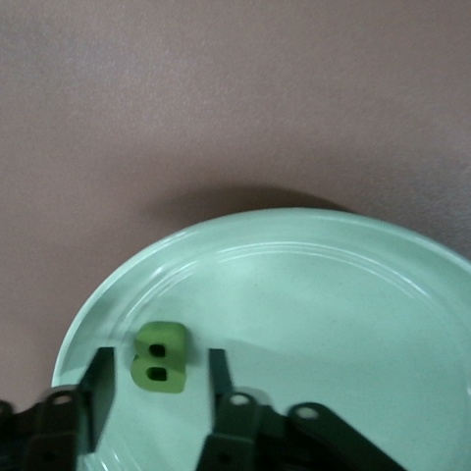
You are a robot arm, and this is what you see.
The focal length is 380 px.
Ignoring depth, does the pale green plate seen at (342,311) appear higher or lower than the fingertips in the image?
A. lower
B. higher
B

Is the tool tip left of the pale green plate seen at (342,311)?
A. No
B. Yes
B

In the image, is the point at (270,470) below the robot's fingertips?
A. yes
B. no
A

